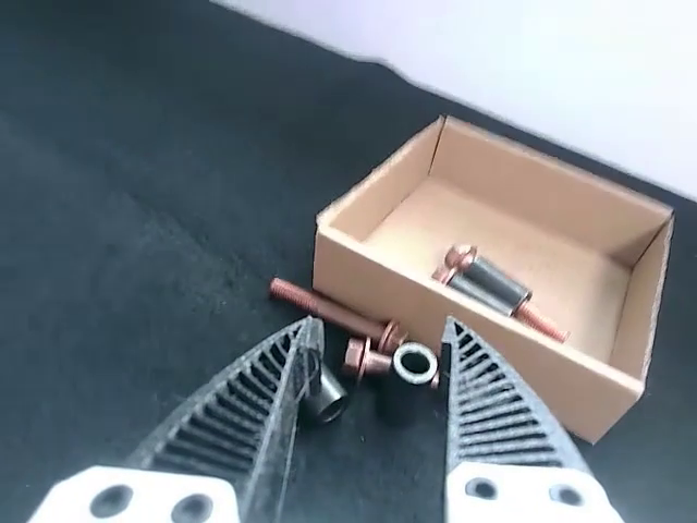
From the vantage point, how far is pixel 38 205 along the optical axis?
270 mm

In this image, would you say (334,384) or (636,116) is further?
(636,116)

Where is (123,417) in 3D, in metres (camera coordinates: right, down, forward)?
(-0.091, 0.060, 0.191)

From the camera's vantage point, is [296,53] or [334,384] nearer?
[334,384]

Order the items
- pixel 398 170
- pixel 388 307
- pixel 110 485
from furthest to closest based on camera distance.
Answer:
pixel 398 170 > pixel 388 307 > pixel 110 485

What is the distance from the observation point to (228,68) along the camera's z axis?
43.3 centimetres

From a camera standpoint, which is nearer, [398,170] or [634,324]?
[634,324]

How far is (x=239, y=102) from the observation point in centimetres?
39.1

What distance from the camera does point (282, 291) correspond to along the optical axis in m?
0.244

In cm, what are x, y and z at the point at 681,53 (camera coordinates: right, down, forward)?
(23.8, -15.4, 36.2)

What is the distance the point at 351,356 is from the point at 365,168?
0.173m

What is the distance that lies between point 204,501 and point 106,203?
0.818ft

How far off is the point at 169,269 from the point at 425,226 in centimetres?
15.3

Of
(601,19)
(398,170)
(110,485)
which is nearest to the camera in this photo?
(110,485)

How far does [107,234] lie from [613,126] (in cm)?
38.7

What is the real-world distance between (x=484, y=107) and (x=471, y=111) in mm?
18

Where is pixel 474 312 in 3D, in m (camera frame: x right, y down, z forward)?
(0.049, 0.021, 0.210)

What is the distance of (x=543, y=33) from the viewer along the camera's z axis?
405mm

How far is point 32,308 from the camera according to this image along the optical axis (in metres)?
0.220

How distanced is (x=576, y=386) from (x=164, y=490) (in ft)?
0.575

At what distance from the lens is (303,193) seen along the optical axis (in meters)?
0.317

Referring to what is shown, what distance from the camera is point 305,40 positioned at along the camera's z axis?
0.508 meters

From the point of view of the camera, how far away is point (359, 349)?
21.9cm
